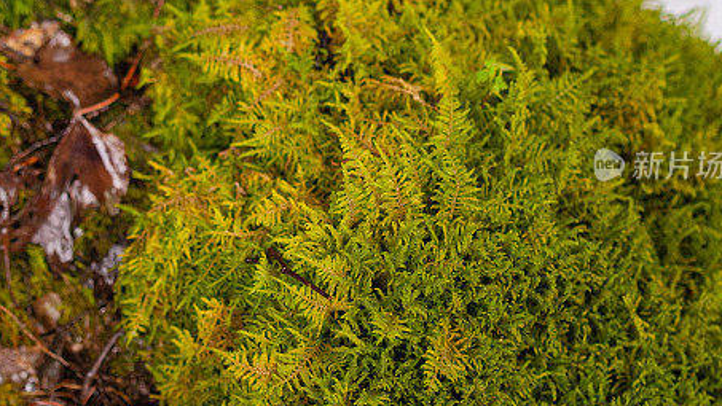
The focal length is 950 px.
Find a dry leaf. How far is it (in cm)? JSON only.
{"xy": [69, 190], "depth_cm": 29.9}
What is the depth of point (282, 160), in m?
0.277
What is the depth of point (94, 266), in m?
0.302
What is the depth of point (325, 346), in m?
0.247
